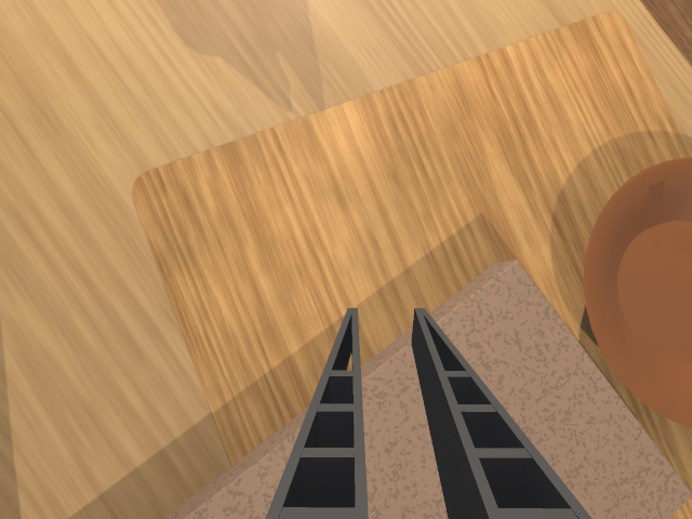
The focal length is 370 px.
Let me know whether point x=551, y=334 is farther from the camera than 10 in. (yes/no)
No
Distance of point x=298, y=189 relative to point x=346, y=277? I need it in inches. Leave out the unit.
2.1
What's the range from the camera to point x=346, y=277? I need it in inches. Leave out the unit.
7.8
